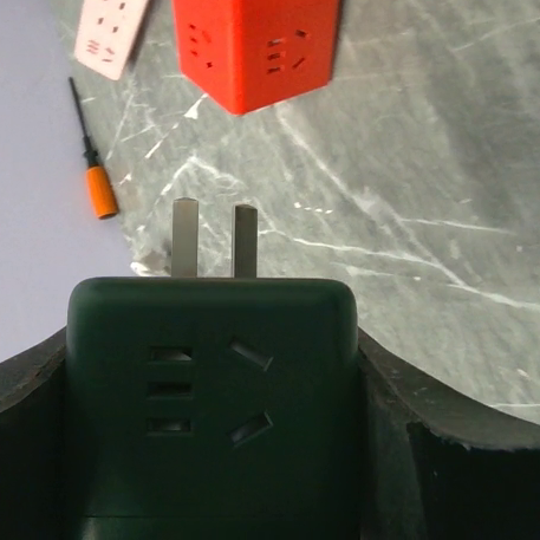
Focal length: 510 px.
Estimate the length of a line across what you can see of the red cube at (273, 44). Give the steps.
True size ≈ 7.9 cm
Edges: (176, 44), (336, 44)
Size in the image = 336 - 176 = 160 px
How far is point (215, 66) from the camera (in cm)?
23.7
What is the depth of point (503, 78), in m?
0.19
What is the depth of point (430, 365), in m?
0.26
